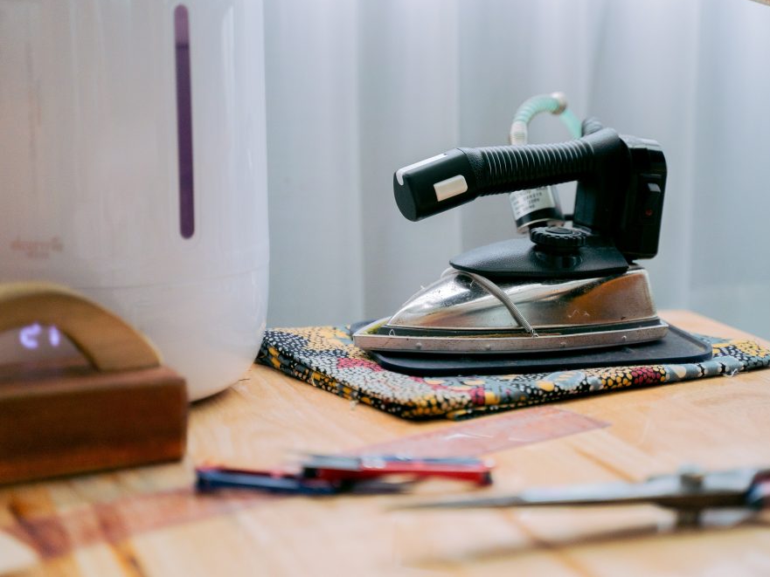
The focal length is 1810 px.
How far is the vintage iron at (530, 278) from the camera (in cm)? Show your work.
Edge pixels: (357, 345), (711, 348)
Actual span parallel to the image plane ≈ 22.2 cm
Span in the image = √((711 − 357)² + (348 − 345)²) = 354 px
Distance = focal length × actual span / span in the image = 1810 × 22.2 / 354 = 113.5 cm
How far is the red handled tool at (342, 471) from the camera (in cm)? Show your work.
Edge pixels: (195, 473), (491, 473)
Actual span parallel to the image plane ≈ 15.6 cm
Span in the image = 491 − 195 = 296 px
Distance = focal length × actual span / span in the image = 1810 × 15.6 / 296 = 95.4 cm
